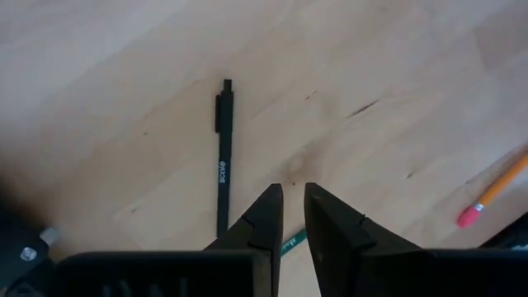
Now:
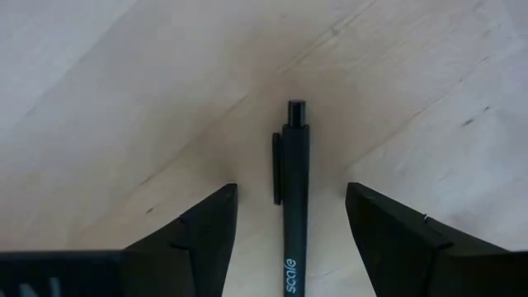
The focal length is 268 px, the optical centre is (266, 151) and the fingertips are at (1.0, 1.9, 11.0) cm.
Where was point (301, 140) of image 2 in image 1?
[230, 100]
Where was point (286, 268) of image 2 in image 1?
[220, 168]
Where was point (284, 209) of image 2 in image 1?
[220, 137]
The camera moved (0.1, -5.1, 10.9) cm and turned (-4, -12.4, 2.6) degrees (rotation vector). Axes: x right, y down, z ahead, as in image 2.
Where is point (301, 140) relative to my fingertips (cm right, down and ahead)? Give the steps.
Match in image 1: (230, 100)
Lens distortion: small
With the camera's turn undone = (230, 100) rotated by (4, 12.4, -2.6) degrees = (285, 81)
Parallax in y = 81 - 140 = -59 px
Pixels from centre = 81 - 151 = -70 px
Depth = (focal length * move down - pixels from centre * move ahead) / parallax = (268 * (-5.1) - (-70) * 10.9) / (-59) = (-1366.8 - (-763)) / (-59) = -603.8 / (-59) = 10.2 cm
Right of the camera = (x - centre x) * depth / focal length = (301 - 266) * 10.2 / 268 = 1.3 cm
Down from the camera = (y - centre y) * depth / focal length = (140 - 151) * 10.2 / 268 = -0.4 cm
Offset = (right, down, depth) - fingertips = (1.3, -0.4, 10.2) - (1.0, 1.9, 11.0) = (0.3, -2.3, -0.8) cm
Between the fingers? no
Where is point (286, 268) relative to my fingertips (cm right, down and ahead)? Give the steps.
Match in image 1: (220, 168)
Lens distortion: small
With the camera's turn undone = (220, 168) rotated by (4, 12.4, -2.6) degrees = (279, 150)
Parallax in y = 150 - 268 = -118 px
Pixels from centre = 150 - 151 = -1 px
Depth = (focal length * move down - pixels from centre * move ahead) / parallax = (268 * (-5.1) - (-1) * 10.9) / (-118) = (-1366.8 - (-10.9)) / (-118) = -1355.9 / (-118) = 11.5 cm
Right of the camera = (x - centre x) * depth / focal length = (286 - 266) * 11.5 / 268 = 0.9 cm
Down from the camera = (y - centre y) * depth / focal length = (268 - 151) * 11.5 / 268 = 5.0 cm
Offset = (right, down, depth) - fingertips = (0.9, 5.0, 11.5) - (1.0, 1.9, 11.0) = (-0.1, 3.1, 0.5) cm
Between the fingers? no
